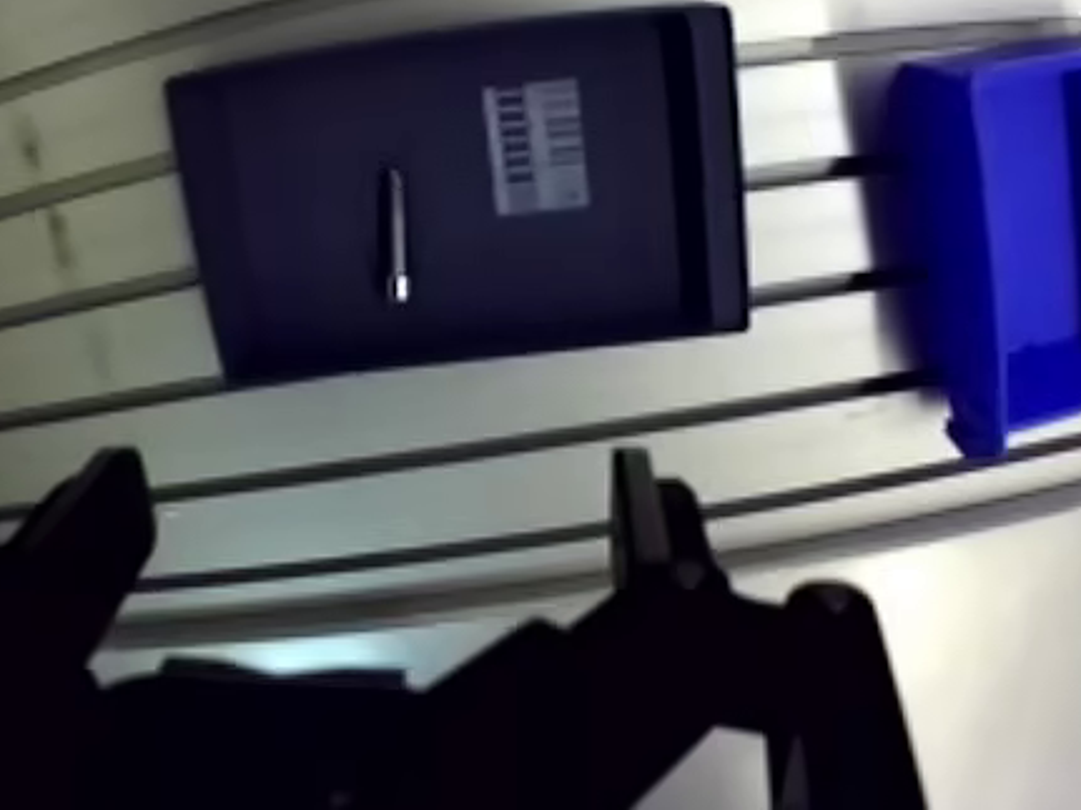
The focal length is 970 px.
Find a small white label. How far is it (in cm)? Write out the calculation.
Pixel: (535, 136)
Edge pixels: (530, 84), (542, 211)
Apparent size = sqrt((542 - 530)^2 + (211 - 84)^2) = 128 px
Actual size ≈ 5.0 cm
Depth = focal length * actual size / apparent size = 970 * 5.0 / 128 = 37.9 cm
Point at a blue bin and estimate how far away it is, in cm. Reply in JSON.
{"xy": [1044, 134], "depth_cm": 36.3}
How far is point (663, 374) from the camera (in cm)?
40.6
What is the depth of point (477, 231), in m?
0.375
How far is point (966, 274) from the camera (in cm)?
33.6
